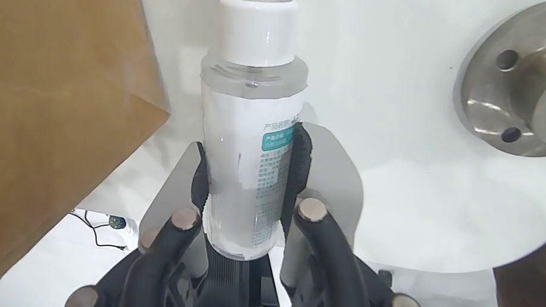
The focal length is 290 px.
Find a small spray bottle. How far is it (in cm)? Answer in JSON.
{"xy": [252, 80], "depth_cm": 9.1}
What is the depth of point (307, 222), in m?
0.079
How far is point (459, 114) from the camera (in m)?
0.109
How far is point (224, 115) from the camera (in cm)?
9.8
